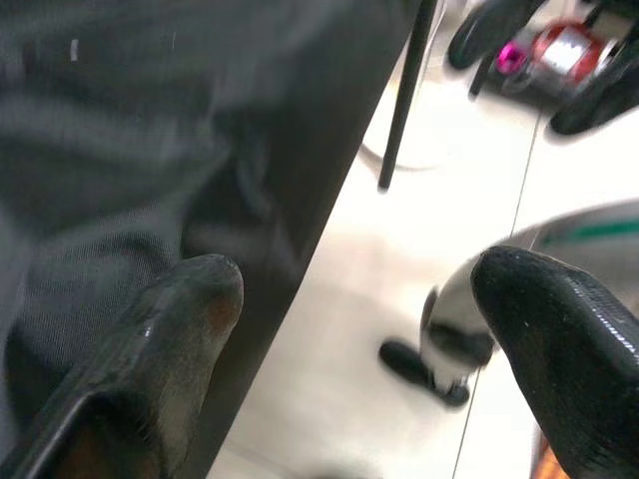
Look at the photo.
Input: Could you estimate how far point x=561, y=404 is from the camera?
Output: 0.068 m.
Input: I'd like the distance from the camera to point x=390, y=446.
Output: 0.685 m.
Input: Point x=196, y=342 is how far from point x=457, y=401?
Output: 0.712 m.
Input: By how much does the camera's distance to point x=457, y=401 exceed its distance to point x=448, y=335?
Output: 0.254 m.
